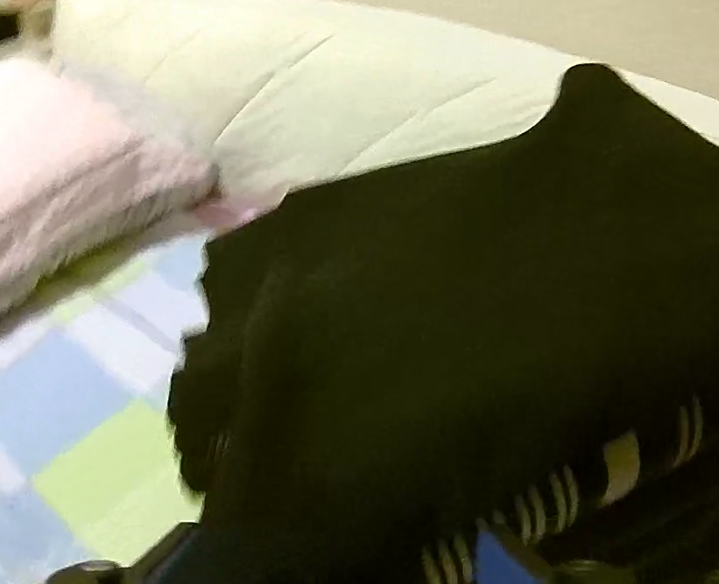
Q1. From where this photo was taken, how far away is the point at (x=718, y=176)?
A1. Looks like 30.8 cm.

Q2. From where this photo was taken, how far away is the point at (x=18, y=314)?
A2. Looks like 73.8 cm.

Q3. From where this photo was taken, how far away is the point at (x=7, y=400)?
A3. Looks like 63.0 cm.

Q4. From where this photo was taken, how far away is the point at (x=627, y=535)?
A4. Looks like 27.4 cm.

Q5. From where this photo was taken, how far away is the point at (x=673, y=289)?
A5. Looks like 24.0 cm.

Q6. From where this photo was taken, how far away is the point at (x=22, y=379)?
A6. Looks like 65.4 cm.

